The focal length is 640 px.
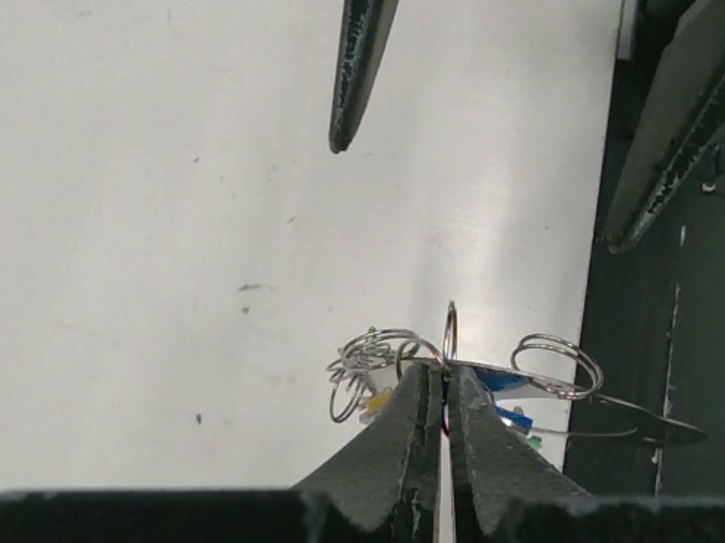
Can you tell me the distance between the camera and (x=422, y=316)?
439mm

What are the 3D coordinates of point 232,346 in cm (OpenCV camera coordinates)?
(-8.8, 5.2, 45.6)

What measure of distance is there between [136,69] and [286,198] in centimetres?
16.2

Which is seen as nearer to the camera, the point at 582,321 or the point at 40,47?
the point at 582,321

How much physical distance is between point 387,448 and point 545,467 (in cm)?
2.3

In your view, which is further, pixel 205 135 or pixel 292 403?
pixel 205 135

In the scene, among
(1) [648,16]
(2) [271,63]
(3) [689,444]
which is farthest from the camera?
(2) [271,63]

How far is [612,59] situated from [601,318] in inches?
7.79

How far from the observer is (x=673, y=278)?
0.417 metres

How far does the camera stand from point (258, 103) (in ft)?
1.635

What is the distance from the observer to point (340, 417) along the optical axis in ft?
1.405

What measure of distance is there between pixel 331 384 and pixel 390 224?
0.119 metres

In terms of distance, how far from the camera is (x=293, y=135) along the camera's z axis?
0.487 meters

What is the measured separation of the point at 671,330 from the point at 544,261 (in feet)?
0.325

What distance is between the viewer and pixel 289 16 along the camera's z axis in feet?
1.682

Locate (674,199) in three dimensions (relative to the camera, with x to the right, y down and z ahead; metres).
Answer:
(0.222, -0.052, 0.430)

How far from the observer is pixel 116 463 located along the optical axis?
449 mm

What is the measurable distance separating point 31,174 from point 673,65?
479 millimetres

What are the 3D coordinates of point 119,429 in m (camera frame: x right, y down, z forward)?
(-0.163, 0.108, 0.454)

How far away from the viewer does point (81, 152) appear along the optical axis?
51.2 centimetres

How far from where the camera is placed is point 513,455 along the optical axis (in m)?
0.087

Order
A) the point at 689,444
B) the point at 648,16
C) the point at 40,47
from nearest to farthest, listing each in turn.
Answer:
the point at 689,444 → the point at 648,16 → the point at 40,47

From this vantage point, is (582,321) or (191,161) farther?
(191,161)
